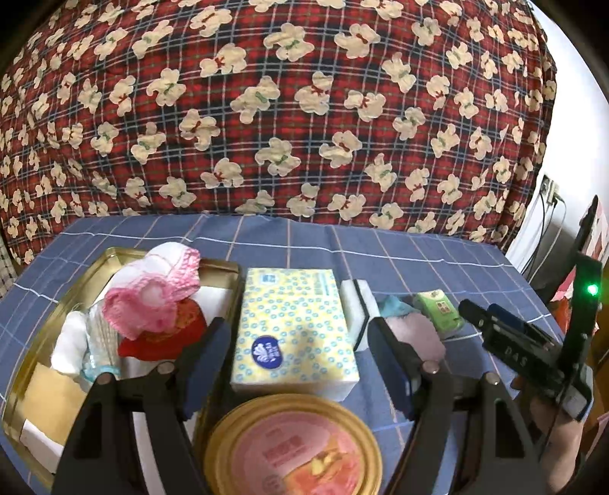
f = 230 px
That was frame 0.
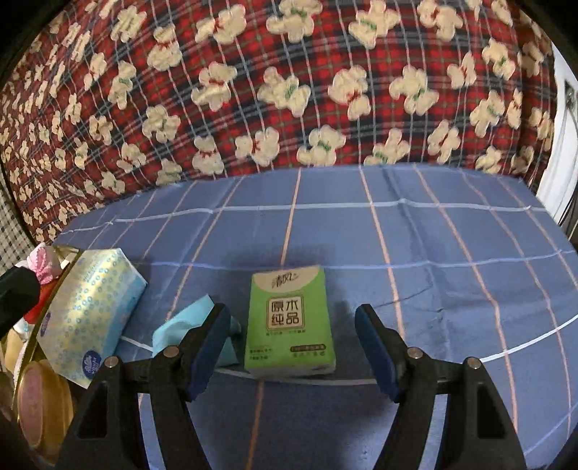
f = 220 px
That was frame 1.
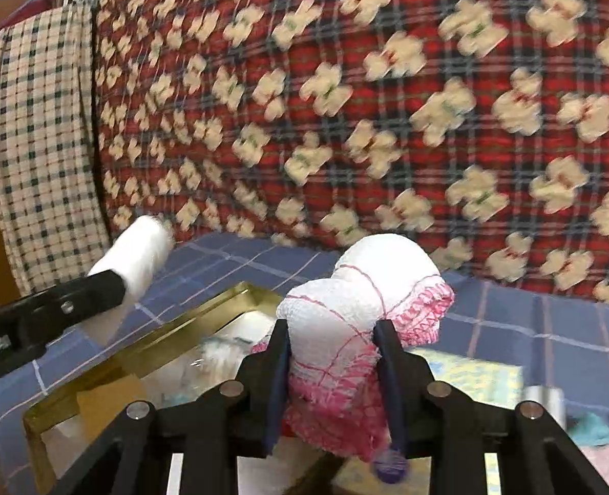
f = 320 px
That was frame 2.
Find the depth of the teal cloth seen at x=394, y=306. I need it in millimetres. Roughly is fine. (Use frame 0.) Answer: approximately 234 millimetres
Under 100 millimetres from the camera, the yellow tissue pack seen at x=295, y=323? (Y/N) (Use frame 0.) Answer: N
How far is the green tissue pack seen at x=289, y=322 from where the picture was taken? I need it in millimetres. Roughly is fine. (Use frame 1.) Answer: approximately 120 millimetres
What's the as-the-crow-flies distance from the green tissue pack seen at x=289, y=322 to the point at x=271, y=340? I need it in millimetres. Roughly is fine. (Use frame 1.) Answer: approximately 14 millimetres
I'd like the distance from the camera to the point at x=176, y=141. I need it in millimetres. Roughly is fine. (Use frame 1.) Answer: approximately 295 millimetres
